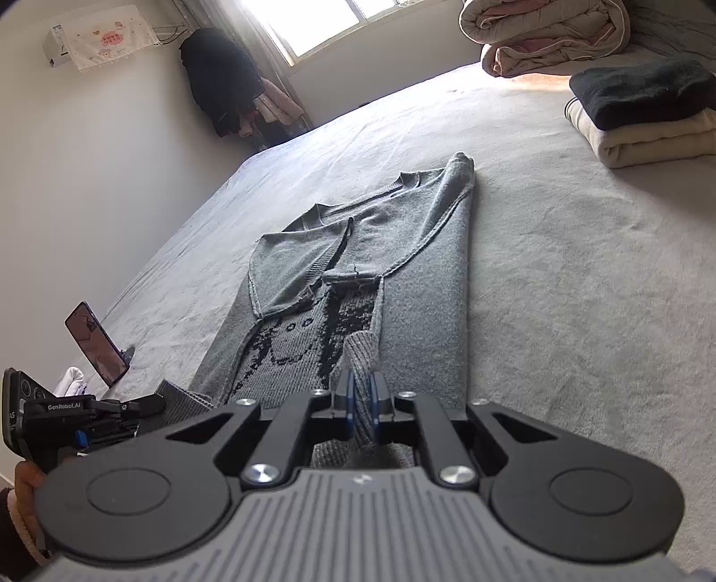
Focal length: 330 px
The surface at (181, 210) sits 2.00 m from the camera.
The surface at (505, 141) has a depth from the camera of 0.40 m.
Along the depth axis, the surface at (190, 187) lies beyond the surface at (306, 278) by 1.71 m.
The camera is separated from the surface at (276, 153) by 1.57 m.
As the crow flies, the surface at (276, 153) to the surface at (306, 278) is 1.45 m.
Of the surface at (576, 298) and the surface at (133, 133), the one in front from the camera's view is the surface at (576, 298).
